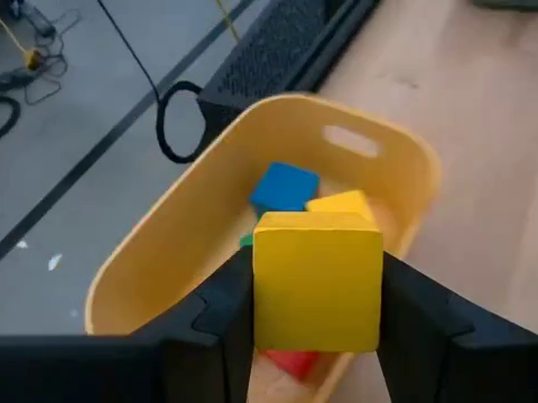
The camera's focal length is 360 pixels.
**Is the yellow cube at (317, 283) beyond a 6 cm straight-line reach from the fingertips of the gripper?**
No.

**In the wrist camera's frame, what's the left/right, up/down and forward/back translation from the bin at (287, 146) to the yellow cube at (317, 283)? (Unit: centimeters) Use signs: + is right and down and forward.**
0.4, 5.2, -12.6

